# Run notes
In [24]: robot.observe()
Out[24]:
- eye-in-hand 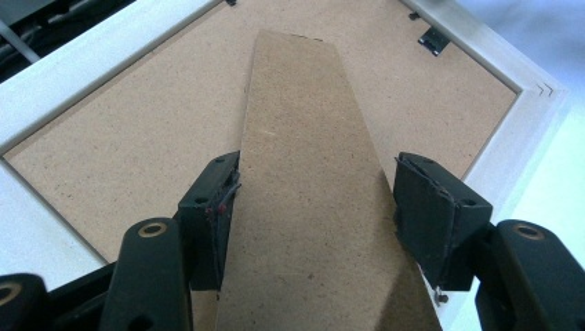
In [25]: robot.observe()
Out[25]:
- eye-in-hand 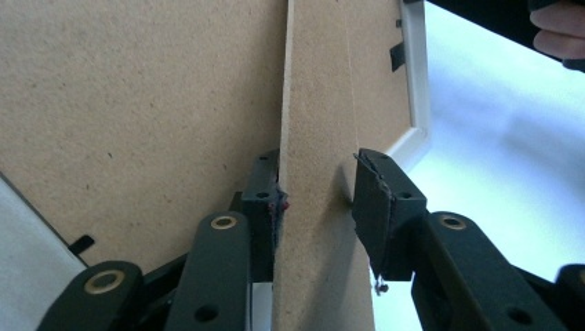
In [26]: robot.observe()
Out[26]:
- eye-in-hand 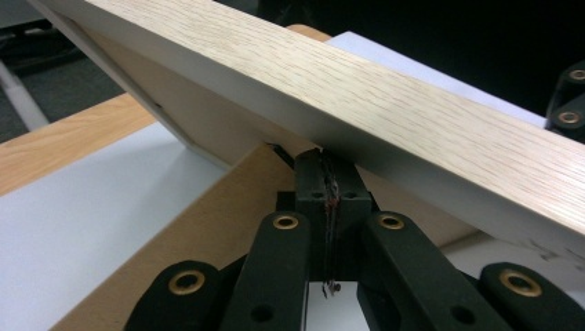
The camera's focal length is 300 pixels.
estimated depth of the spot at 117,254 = 230 mm.
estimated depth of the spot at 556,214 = 78 mm.
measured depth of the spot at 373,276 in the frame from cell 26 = 72 mm.
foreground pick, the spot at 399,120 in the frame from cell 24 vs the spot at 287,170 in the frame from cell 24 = The spot at 287,170 in the frame from cell 24.
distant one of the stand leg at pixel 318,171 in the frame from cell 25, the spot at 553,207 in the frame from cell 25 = The spot at 553,207 in the frame from cell 25.
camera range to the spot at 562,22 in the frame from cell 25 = 185 mm.
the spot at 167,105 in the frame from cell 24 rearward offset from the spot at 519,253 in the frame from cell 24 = 109 mm.
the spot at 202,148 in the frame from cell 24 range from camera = 157 mm.
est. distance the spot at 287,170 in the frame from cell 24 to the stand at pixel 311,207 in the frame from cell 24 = 14 mm.
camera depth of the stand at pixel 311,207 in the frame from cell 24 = 84 mm.
